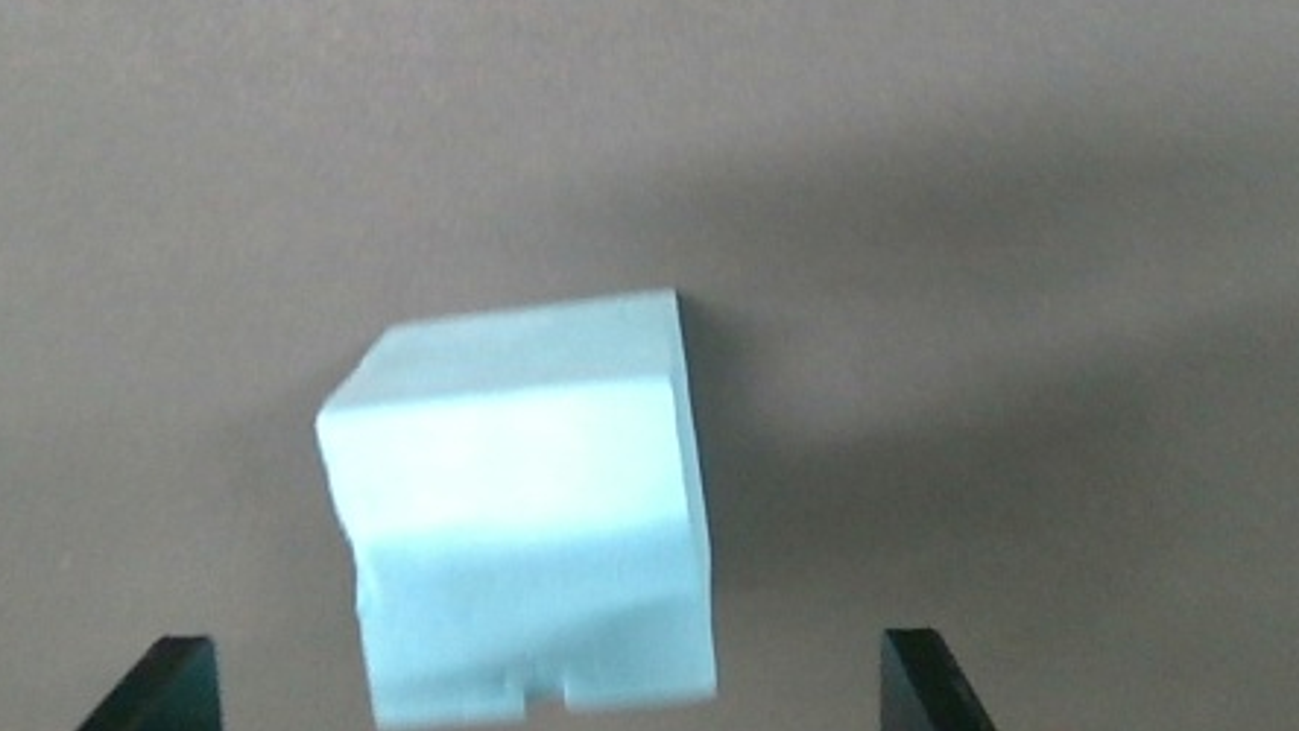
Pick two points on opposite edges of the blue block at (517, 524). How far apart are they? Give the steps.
Actual size ≈ 7.6 cm
Edge pixels: (491, 315), (539, 698)
Apparent size = √((539 − 491)² + (698 − 315)²) = 386 px
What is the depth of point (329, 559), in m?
0.259
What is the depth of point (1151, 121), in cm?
23.2
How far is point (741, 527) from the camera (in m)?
0.253
